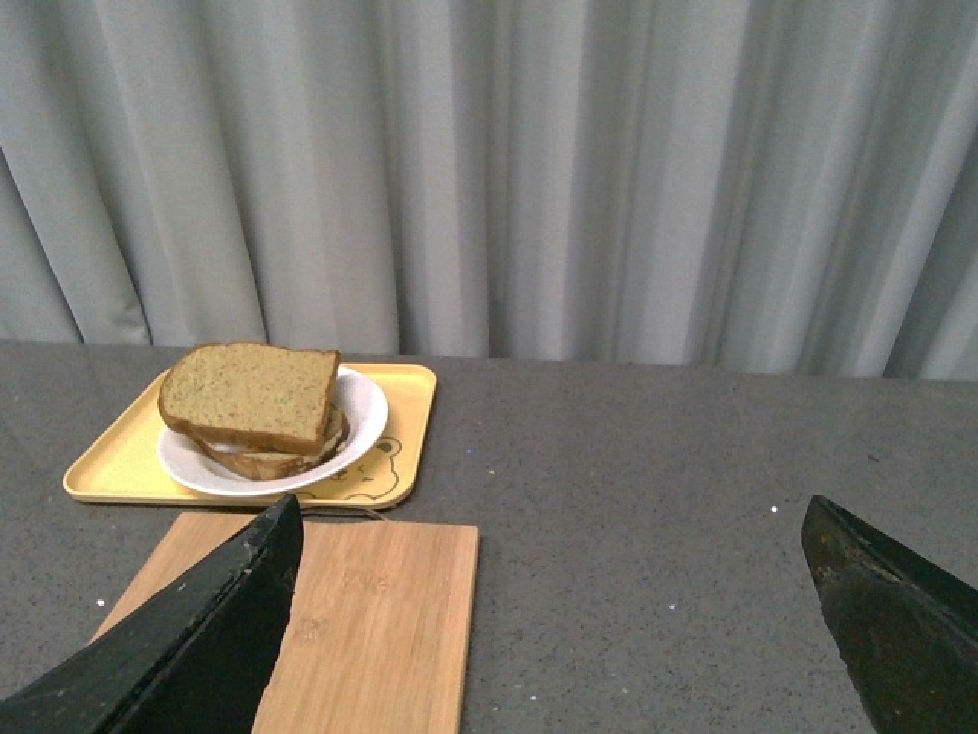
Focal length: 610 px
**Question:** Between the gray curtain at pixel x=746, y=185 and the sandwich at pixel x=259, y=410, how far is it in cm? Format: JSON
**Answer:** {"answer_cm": 53.4}

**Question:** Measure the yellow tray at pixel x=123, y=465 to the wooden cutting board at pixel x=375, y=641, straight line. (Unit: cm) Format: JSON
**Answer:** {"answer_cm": 32.5}

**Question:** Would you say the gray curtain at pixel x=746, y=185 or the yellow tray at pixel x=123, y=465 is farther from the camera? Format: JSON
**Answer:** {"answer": "gray curtain"}

